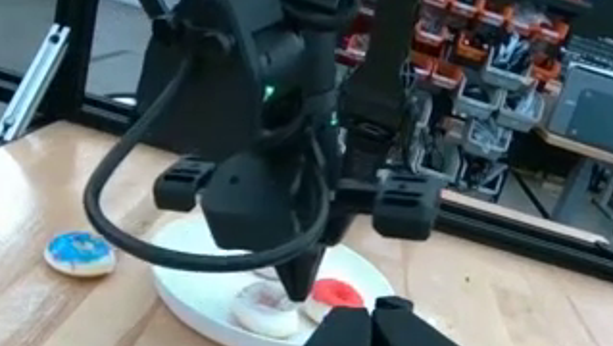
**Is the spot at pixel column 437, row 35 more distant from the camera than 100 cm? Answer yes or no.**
yes

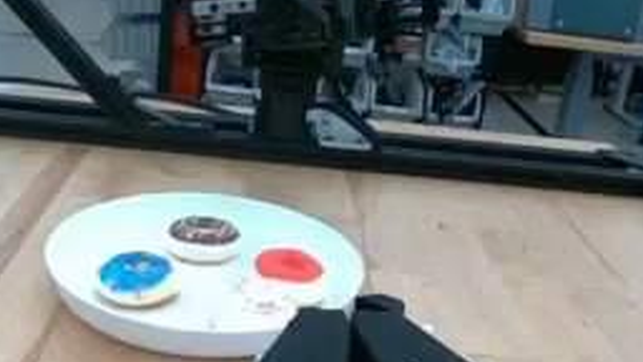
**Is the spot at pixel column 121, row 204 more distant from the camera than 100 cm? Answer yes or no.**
no

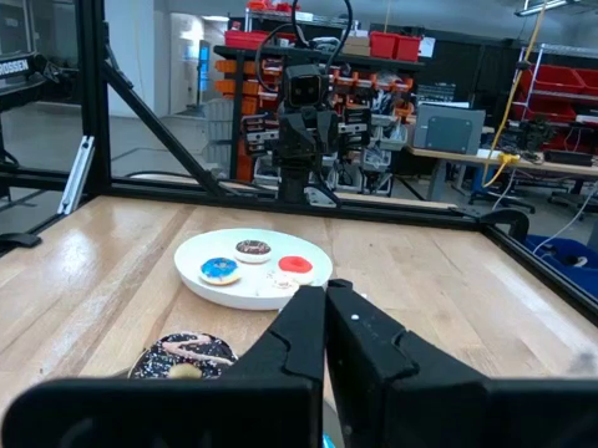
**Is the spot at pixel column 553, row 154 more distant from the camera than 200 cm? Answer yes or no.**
yes

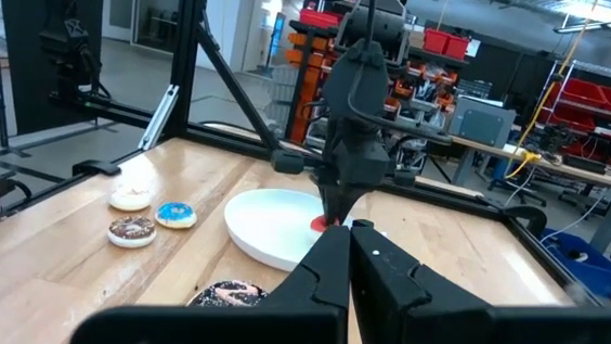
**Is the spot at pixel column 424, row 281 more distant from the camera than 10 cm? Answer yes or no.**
no

